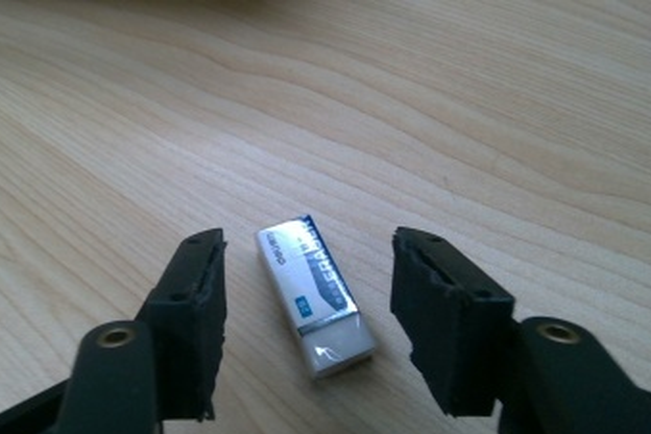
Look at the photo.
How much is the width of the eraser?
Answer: 0.018 m
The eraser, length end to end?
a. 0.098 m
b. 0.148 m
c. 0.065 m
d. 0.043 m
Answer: d.
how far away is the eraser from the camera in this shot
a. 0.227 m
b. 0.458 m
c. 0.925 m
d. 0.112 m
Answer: d.
